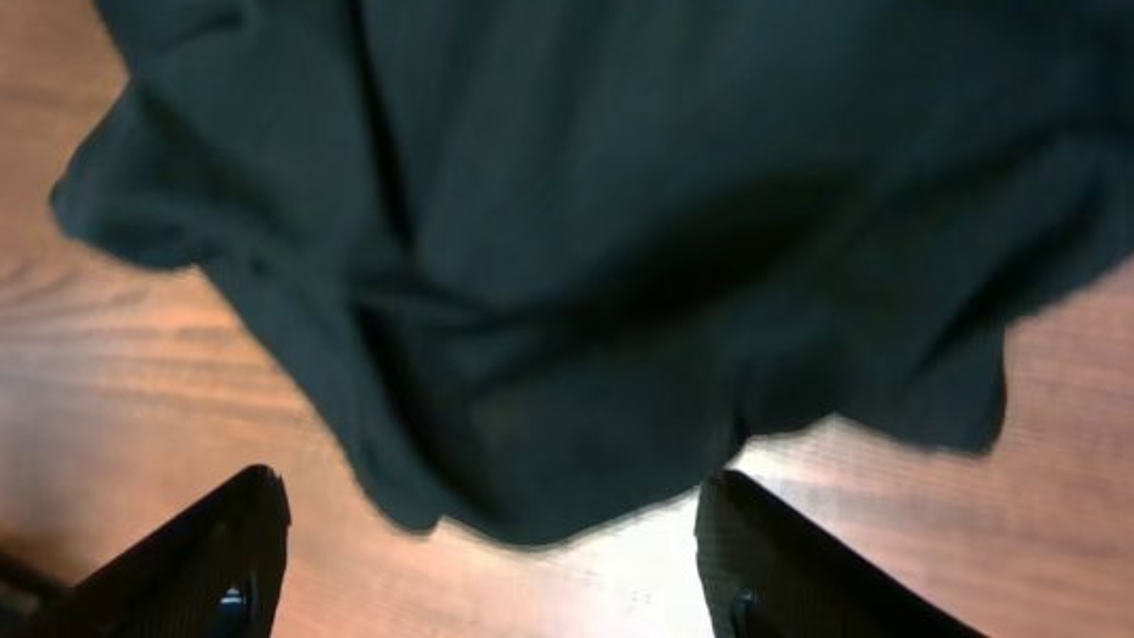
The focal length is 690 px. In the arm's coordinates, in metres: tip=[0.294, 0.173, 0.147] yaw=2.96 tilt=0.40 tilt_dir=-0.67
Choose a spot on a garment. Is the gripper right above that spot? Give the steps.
Garment: pixel (630, 160)
Spot straight below the gripper: (650, 250)
Gap right in the image ≈ -0.008 m
Gap up in the image ≈ 0.031 m
Image right, in the arm's axes = (cos(yaw), sin(yaw)) = (cos(2.96), sin(2.96)) = (-0.984, 0.181)
Image up, in the arm's axes = (-sin(yaw), cos(yaw)) = (-0.181, -0.984)
Move = gap right · image right + gap up · image up = -0.008 · (-0.984, 0.181) + 0.031 · (-0.181, -0.984) = (0.002, -0.032) m
Goal = tip + move = (0.294, 0.173) + (0.002, -0.032) = (0.296, 0.141) m
Length of the move = √(0.002² + (-0.032)²) = 0.032 m
Lined up (within 0.02 m)? 0.032 ≥ 0.02, so no
